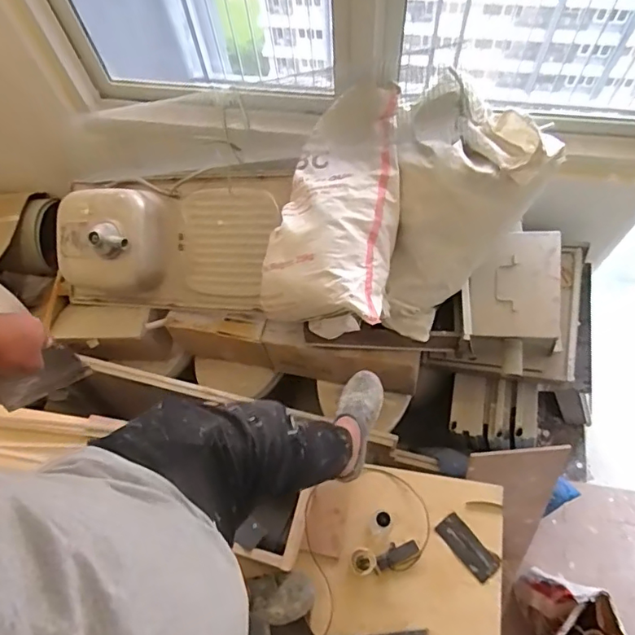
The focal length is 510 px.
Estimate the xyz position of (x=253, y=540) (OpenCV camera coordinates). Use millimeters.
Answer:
(-141, 491, 1128)

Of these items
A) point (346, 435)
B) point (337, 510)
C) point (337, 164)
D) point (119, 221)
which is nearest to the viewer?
point (346, 435)

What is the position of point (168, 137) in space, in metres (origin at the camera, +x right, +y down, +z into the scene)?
(-0.480, -0.576, 1.649)

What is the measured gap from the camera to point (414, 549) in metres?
1.195

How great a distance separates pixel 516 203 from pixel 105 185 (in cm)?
125.6

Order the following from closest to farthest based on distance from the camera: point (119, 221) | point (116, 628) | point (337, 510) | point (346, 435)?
1. point (116, 628)
2. point (346, 435)
3. point (337, 510)
4. point (119, 221)

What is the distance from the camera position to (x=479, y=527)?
1.206 m

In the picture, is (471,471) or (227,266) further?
(227,266)

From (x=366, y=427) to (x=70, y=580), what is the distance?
3.136 ft

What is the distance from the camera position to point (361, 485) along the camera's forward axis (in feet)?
4.139

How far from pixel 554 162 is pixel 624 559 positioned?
149.6cm

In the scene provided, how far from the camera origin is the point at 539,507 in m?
1.603

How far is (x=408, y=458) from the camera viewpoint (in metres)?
1.596

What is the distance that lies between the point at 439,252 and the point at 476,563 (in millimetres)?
754

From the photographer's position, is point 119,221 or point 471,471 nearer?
point 471,471

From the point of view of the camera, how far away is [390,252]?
132.2 centimetres

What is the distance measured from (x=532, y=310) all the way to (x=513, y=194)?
0.311 metres

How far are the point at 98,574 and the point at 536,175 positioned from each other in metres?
1.255

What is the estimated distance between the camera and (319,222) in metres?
1.279

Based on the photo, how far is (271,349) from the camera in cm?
164.3

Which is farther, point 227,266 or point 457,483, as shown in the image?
point 227,266

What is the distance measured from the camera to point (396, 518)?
1230mm

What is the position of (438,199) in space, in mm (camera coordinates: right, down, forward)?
(309, -302, 1311)
